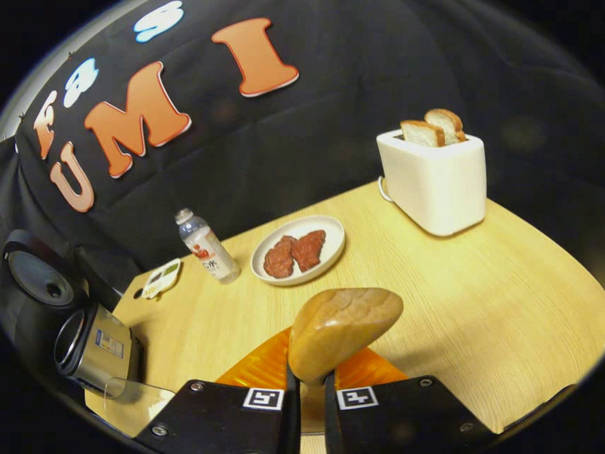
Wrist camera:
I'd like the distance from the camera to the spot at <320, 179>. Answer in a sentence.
It's 63.5 centimeters away.
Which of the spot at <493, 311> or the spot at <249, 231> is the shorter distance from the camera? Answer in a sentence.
The spot at <493, 311> is closer to the camera.
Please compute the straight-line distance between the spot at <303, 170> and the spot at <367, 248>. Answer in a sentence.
The distance is about 34.0 centimeters.
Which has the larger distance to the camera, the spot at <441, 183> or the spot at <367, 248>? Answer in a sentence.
The spot at <367, 248> is the farther one.
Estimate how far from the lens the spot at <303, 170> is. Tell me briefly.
About 61.8 centimeters from the camera.
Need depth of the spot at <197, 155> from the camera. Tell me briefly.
Close to 57.2 centimeters.
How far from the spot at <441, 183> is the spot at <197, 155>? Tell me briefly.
About 59.9 centimeters.
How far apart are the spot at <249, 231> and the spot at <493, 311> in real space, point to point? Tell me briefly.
Around 62.1 centimeters, point to point.
